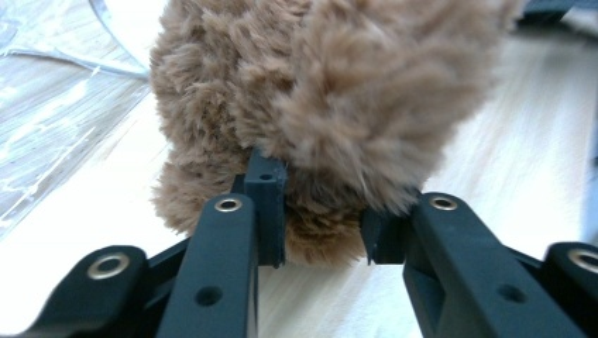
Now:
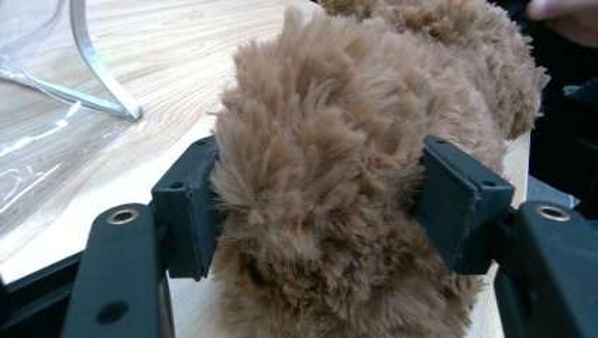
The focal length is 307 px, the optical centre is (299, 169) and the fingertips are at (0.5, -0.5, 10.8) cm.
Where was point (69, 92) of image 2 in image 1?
[100, 62]
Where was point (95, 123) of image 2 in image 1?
[123, 87]
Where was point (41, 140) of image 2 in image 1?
[78, 107]
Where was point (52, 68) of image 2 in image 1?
[81, 42]
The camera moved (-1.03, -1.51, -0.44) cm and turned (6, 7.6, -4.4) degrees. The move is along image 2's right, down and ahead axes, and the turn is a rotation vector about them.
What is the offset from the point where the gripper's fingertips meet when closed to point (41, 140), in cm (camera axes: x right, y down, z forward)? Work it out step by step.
In image 1: (78, 107)
Lens distortion: small
Without the rotation = (78, 107) rotated by (-6, -7.6, 4.4) degrees = (20, 115)
Disparity in y = 115 - 140 = -25 px
Pixels from centre = 115 - 169 = -54 px
Depth = (focal length × move down - pixels from centre × move ahead) / disparity = (307 × (-1.51) - (-54) × (-0.44)) / (-25) = (-463.57 - 23.76) / (-25) = -487.33 / (-25) = 19.5 cm
Right of the camera ≈ -16.6 cm
Down from the camera ≈ -1.9 cm
From the fingertips = (right, down, depth) - fingertips = (-16.6, -1.9, 19.5) - (0.5, -0.5, 10.8) = (-17.1, -1.4, 8.7) cm
Would the fingertips close on that exact spot? no
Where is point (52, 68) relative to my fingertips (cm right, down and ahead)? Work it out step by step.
In image 1: (81, 42)
Lens distortion: small
Without the rotation = (81, 42) rotated by (-6, -7.6, 4.4) degrees = (35, 48)
Disparity in y = 48 - 68 = -20 px
Pixels from centre = 48 - 169 = -121 px
Depth = (focal length × move down - pixels from centre × move ahead) / disparity = (307 × (-1.51) - (-121) × (-0.44)) / (-20) = (-463.57 - 53.24) / (-20) = -516.81 / (-20) = 25.8 cm
Right of the camera ≈ -20.9 cm
Down from the camera ≈ -8.6 cm
From the fingertips = (right, down, depth) - fingertips = (-20.9, -8.6, 25.8) - (0.5, -0.5, 10.8) = (-21.4, -8.1, 15.0) cm
Would the fingertips close on that exact spot? no
